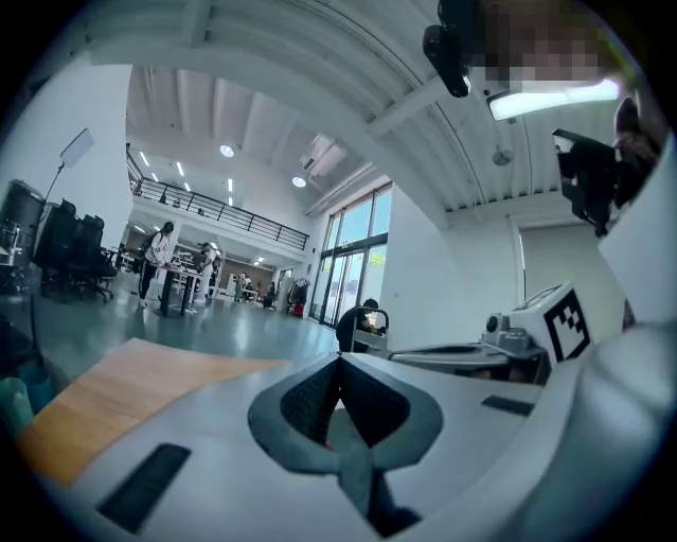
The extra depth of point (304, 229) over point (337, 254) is 4 ft.
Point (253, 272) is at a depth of 23 ft.
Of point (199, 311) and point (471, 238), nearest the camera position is point (471, 238).
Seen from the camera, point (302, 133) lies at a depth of 13 ft.
